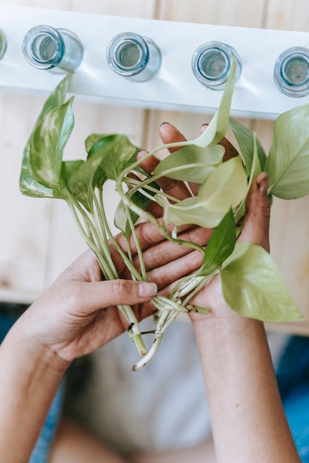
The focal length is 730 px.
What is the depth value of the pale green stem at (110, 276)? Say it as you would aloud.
seventy centimetres

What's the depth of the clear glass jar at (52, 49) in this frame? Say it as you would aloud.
seventy-two centimetres

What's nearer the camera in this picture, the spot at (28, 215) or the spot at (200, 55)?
the spot at (200, 55)

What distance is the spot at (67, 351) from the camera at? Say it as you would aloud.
seventy-nine centimetres

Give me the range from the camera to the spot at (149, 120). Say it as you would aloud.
eighty-seven centimetres

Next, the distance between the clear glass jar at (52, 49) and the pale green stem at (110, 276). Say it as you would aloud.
twenty-three centimetres

